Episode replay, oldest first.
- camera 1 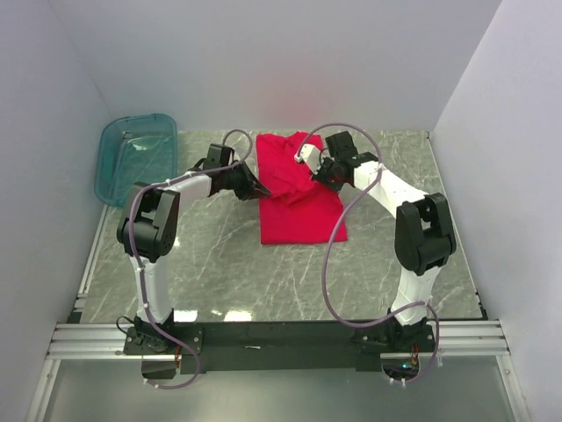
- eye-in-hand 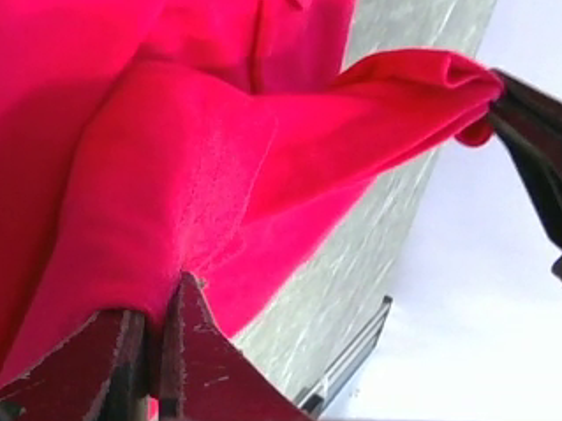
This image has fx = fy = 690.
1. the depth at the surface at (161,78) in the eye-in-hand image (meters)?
about 0.193 meters
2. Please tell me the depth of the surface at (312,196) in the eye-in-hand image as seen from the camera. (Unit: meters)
about 0.219 meters
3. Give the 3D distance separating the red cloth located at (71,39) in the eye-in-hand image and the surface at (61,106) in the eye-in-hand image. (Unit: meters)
about 0.018 meters
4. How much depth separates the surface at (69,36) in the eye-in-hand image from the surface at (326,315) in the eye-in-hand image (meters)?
about 0.436 meters
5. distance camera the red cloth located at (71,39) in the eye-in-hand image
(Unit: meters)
about 0.168 meters
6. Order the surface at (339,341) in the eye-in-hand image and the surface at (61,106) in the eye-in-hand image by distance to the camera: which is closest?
the surface at (61,106) in the eye-in-hand image
